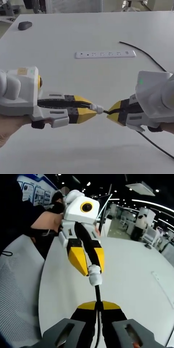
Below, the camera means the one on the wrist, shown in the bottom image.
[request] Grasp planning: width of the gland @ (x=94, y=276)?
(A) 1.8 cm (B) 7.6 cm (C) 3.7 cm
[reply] (A)
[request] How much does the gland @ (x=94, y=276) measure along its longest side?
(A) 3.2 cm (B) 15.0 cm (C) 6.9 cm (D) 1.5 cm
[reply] (A)
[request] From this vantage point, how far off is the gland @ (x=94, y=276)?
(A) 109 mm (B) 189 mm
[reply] (A)
